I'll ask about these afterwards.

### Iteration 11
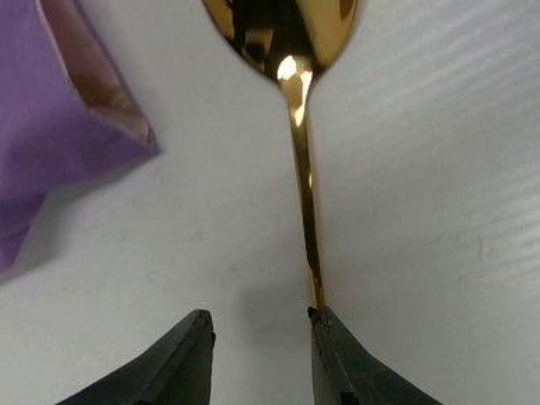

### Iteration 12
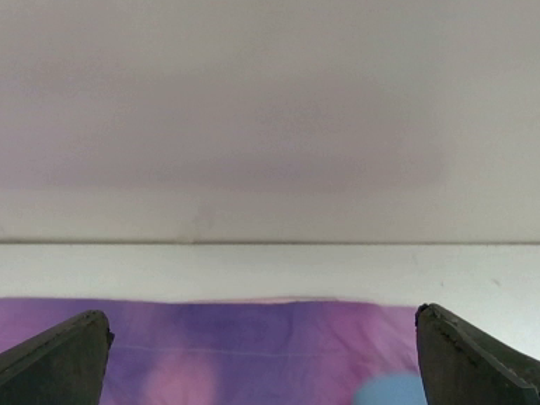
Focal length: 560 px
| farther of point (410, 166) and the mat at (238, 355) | the mat at (238, 355) |
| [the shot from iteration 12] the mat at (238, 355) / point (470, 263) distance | 219 millimeters |
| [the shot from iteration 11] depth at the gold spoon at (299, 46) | 146 millimeters |
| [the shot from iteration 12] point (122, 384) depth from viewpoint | 474 millimeters |
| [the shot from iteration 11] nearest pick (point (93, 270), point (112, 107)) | point (112, 107) |
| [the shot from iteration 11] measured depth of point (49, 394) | 203 millimeters |
